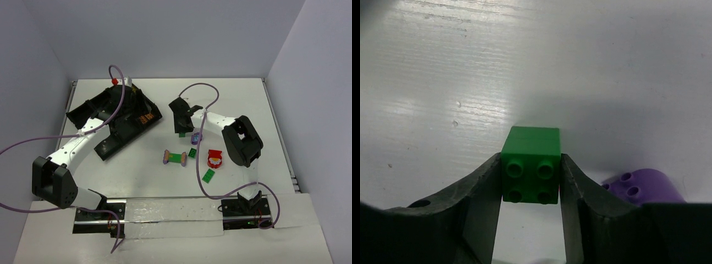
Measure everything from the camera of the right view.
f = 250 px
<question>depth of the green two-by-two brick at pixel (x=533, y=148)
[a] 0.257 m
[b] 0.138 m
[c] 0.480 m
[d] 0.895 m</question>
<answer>[b]</answer>
